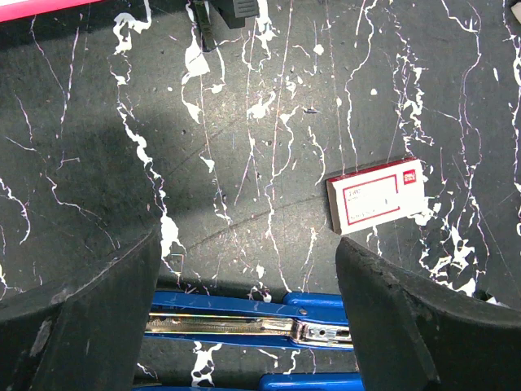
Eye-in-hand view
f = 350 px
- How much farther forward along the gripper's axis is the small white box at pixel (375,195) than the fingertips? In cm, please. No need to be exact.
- 8 cm
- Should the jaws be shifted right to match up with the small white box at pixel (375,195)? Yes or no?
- Yes
